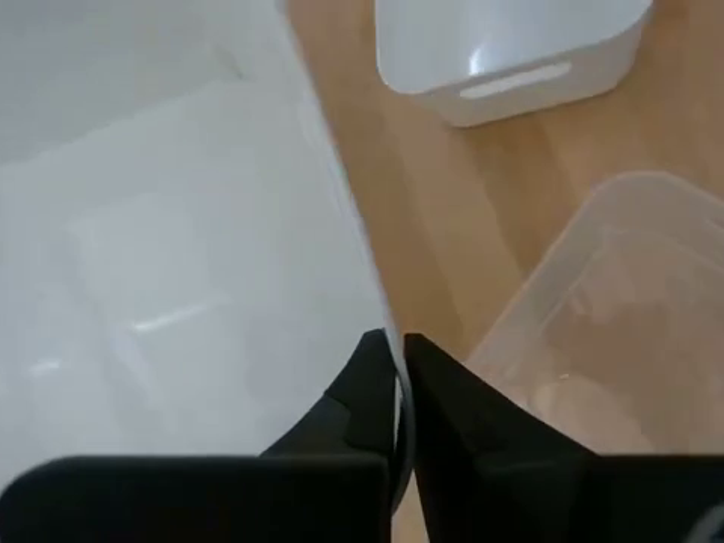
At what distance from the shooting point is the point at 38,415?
0.747ft

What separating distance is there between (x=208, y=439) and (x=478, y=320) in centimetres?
18.8

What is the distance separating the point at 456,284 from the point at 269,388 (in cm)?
16.8

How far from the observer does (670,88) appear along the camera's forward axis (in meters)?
0.282

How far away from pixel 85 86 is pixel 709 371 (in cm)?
35.2

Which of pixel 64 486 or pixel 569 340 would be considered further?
pixel 569 340

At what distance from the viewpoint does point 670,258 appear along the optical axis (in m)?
0.275

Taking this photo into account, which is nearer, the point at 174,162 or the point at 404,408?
the point at 404,408

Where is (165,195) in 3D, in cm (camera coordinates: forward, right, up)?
(23.3, -9.5, 3.6)

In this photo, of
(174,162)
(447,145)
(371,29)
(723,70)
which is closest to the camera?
(174,162)

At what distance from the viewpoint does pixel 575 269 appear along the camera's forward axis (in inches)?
11.75

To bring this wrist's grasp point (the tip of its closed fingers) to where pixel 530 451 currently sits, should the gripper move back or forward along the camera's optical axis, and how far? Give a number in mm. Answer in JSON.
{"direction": "back", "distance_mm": 51}

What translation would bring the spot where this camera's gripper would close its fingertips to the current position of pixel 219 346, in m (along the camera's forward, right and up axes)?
(0.108, -0.072, -0.013)

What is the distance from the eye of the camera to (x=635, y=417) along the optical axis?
27.6 centimetres

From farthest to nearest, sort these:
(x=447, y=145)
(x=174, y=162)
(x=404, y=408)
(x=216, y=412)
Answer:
(x=447, y=145), (x=174, y=162), (x=216, y=412), (x=404, y=408)

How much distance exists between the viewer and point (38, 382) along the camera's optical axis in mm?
230

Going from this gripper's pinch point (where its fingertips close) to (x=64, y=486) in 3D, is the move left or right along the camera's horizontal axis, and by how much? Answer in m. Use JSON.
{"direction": "left", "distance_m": 0.031}

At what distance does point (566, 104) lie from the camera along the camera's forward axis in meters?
0.309

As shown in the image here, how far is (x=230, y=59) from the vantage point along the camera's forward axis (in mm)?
231

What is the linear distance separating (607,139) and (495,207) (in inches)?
3.00

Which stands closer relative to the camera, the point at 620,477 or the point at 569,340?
the point at 620,477

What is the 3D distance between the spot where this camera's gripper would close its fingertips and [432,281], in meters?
0.236

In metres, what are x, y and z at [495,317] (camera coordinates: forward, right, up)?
(0.319, 0.087, -0.030)

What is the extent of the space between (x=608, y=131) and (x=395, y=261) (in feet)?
0.519

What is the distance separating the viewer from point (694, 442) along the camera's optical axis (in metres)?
0.262

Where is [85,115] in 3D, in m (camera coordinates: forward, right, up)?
(0.238, -0.137, 0.077)

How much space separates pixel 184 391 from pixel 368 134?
9.45 inches
